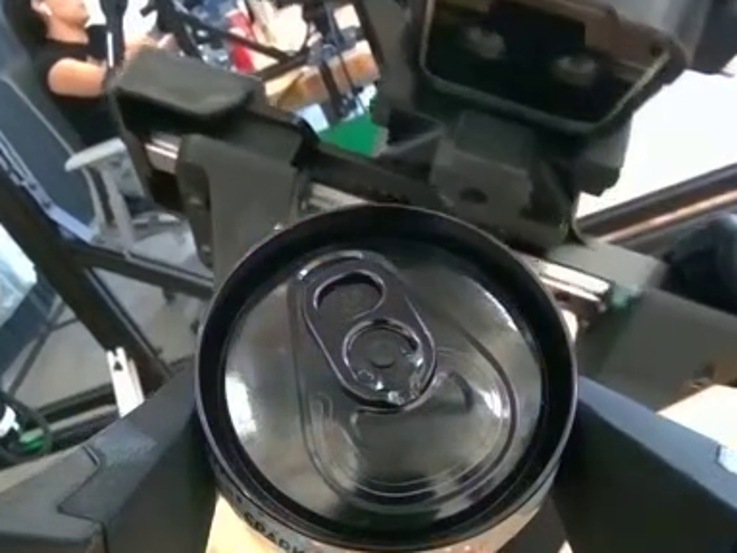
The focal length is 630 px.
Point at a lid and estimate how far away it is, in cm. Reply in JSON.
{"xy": [383, 372], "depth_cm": 8.8}
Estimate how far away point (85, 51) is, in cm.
212.5
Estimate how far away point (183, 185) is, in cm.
15.0
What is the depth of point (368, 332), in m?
0.091
